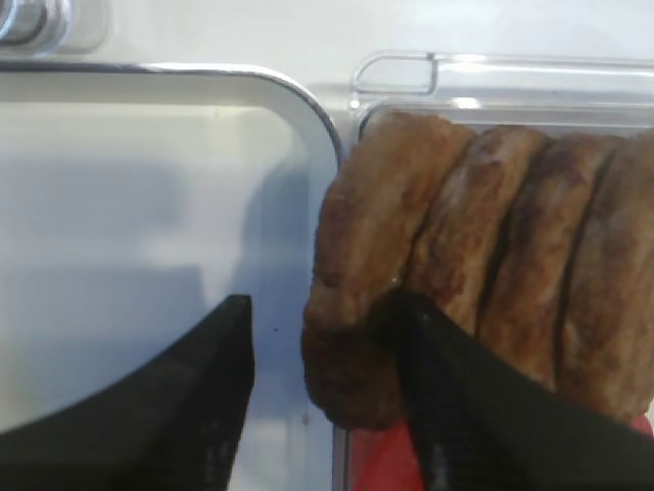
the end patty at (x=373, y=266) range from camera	114 mm
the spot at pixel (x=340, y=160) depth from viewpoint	166 mm
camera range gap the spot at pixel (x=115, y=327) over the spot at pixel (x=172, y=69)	32 mm
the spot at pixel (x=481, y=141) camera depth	132 mm
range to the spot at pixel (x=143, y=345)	183 mm
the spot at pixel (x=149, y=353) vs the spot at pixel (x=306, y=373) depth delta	63 mm
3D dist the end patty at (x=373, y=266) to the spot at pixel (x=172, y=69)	87 mm
